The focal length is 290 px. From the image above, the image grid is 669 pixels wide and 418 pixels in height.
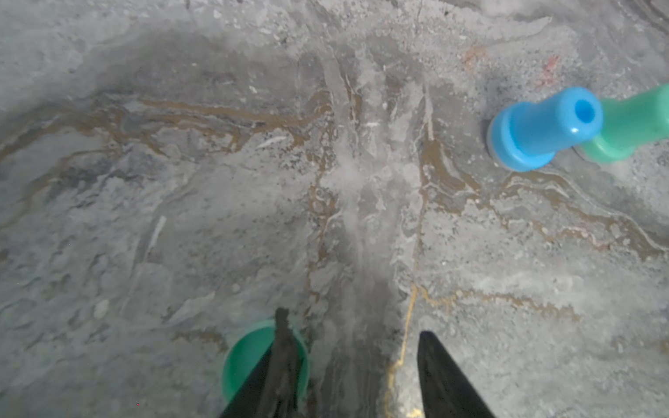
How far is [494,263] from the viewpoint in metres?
0.114

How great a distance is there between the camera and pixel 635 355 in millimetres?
118

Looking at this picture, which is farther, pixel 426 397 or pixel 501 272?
pixel 501 272

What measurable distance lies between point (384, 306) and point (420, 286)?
1.5cm

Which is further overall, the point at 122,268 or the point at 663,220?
the point at 663,220

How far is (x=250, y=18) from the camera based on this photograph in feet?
0.359

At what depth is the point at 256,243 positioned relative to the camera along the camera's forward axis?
4.13 inches

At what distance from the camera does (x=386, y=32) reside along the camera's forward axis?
4.52 inches

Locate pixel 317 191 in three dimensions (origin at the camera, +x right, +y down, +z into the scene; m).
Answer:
(-0.006, -0.007, 0.108)

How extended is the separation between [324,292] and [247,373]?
0.032 meters

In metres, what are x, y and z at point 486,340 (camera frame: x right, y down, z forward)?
(0.058, 0.046, 0.112)

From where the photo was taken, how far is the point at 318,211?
0.354ft

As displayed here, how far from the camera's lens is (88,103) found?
10.2 centimetres

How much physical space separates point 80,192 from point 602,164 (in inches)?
7.95

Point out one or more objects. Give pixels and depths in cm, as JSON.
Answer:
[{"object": "blue stamp", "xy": [535, 135], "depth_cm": 9.9}, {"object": "gray marble table", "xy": [125, 161], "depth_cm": 10.2}, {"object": "green stamp cap", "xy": [243, 362], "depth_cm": 9.9}]

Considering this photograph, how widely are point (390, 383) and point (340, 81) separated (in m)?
0.105

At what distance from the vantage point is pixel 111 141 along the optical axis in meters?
0.102
